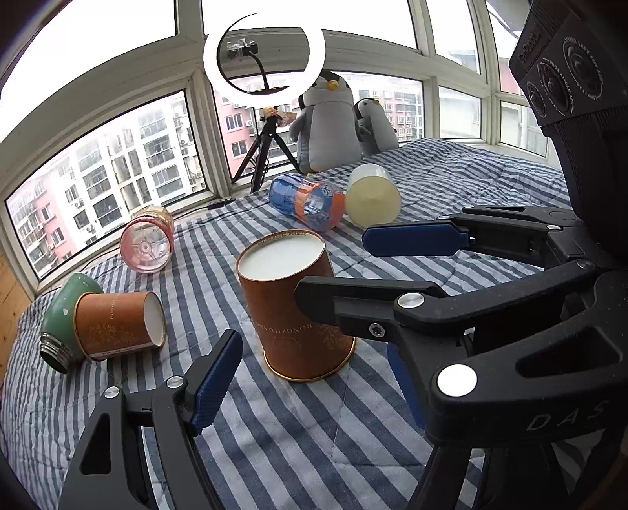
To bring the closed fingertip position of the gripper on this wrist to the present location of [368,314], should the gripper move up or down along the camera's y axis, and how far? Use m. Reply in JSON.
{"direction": "up", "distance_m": 0.021}

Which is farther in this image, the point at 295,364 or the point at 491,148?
the point at 491,148

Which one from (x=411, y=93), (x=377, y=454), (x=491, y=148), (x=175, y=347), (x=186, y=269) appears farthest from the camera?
(x=491, y=148)

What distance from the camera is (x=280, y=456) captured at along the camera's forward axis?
0.365 ft

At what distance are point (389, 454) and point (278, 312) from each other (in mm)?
107

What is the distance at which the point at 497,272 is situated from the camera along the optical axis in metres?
0.213

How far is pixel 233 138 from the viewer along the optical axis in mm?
541

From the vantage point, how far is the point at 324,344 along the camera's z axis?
144mm

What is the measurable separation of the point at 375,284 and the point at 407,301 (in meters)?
0.015

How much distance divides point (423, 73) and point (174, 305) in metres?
1.093

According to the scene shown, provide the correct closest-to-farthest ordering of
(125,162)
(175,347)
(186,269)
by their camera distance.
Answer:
(175,347), (186,269), (125,162)

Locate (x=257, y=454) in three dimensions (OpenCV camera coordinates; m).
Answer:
(-0.035, 0.114, 0.112)

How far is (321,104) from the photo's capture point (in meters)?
0.505

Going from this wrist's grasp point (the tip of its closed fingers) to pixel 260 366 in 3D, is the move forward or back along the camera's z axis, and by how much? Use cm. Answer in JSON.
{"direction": "forward", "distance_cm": 3.9}

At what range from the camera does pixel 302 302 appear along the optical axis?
95 millimetres

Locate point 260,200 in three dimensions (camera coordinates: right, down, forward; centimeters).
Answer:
(-10.8, -13.3, 45.9)

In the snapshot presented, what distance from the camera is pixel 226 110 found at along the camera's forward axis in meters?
0.489

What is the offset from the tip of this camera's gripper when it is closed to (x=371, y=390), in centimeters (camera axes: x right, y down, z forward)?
(3.7, 4.7, 1.2)

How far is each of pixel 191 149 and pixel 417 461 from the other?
686mm

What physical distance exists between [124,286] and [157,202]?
1.112 feet

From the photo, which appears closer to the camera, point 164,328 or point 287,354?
point 287,354

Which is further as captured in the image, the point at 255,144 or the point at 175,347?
the point at 255,144

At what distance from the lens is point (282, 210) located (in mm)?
356

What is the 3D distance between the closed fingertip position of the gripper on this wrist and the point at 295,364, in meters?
0.035

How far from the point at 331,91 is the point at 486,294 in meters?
0.624

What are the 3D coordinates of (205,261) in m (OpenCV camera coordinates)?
(-0.146, -0.008, 0.299)

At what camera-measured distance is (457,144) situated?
586 millimetres
